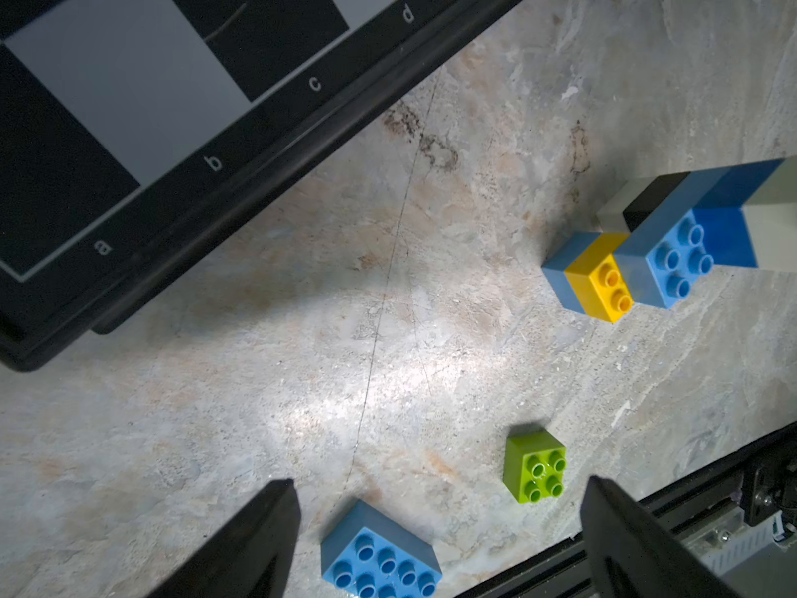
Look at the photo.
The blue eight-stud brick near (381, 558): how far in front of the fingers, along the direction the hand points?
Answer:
3.7cm.
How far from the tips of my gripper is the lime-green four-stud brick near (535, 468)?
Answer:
12.9cm.
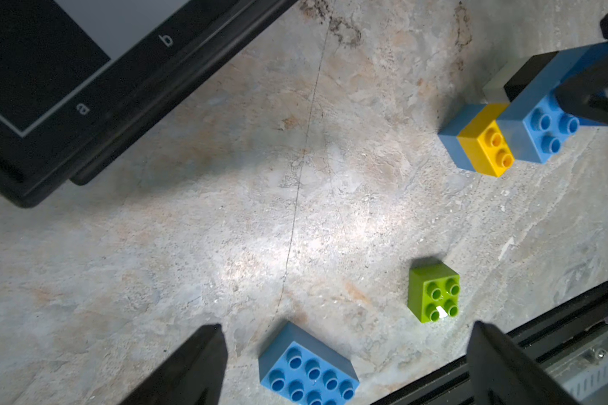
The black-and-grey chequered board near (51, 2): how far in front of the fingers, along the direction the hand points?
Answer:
5.2cm.
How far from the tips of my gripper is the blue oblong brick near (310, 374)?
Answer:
11.4cm.
